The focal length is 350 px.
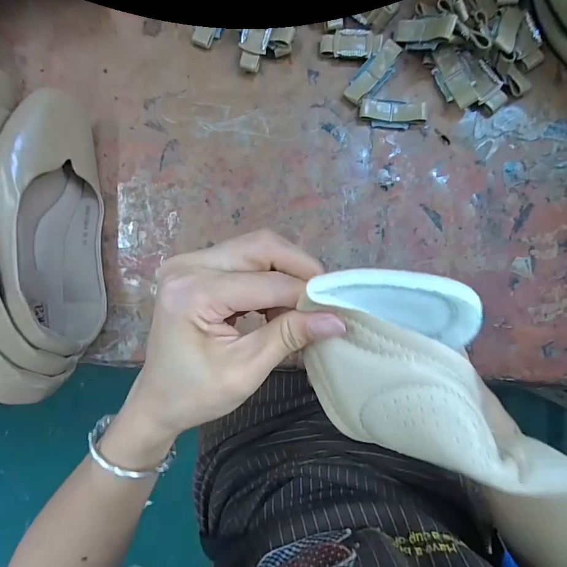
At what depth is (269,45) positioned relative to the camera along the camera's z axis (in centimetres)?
35.7

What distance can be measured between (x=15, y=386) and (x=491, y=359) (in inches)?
18.10

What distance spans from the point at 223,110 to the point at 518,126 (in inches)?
12.10

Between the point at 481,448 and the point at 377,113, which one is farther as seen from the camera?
the point at 377,113

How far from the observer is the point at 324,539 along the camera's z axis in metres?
0.270

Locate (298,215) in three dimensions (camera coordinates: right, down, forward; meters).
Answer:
(0.016, -0.071, 0.366)

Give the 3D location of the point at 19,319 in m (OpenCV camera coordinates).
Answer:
(-0.218, 0.030, 0.289)

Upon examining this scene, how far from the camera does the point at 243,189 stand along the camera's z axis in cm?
36.6

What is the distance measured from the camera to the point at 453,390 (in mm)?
149

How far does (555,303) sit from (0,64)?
626mm

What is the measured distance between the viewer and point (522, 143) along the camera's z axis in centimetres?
36.0

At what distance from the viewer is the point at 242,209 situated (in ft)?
1.204

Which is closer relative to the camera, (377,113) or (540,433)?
(377,113)

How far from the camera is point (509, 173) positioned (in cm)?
35.9

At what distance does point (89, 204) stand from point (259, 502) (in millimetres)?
352

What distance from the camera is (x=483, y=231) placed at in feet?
1.177

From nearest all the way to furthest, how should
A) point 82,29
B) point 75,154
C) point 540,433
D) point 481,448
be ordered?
point 481,448
point 75,154
point 82,29
point 540,433

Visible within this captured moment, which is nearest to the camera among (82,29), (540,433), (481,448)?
(481,448)

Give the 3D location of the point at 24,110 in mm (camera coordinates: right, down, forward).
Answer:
(-227, -151, 306)

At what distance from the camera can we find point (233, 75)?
37.3cm

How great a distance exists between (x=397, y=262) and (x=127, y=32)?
1.241ft

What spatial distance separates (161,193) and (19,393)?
23.4 cm

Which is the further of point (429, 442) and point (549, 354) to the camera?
point (549, 354)
